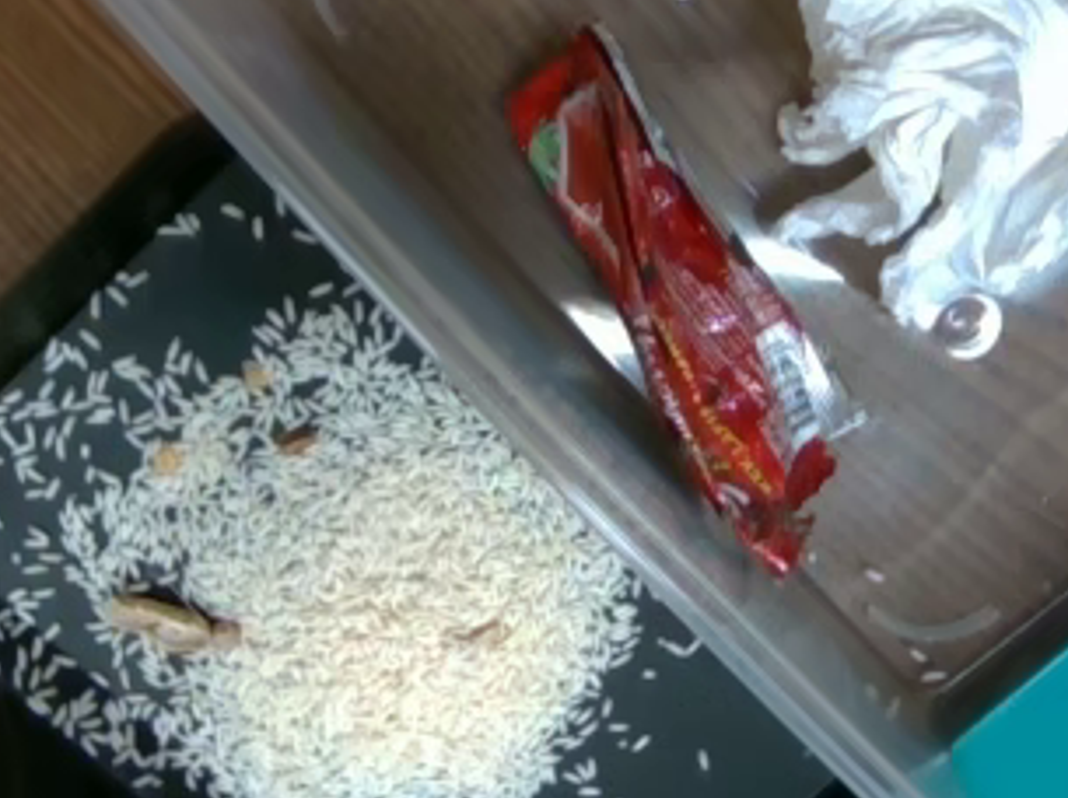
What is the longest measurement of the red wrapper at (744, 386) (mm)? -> 132
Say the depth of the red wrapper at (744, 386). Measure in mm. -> 290
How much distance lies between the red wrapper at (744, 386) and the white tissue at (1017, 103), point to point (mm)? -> 94
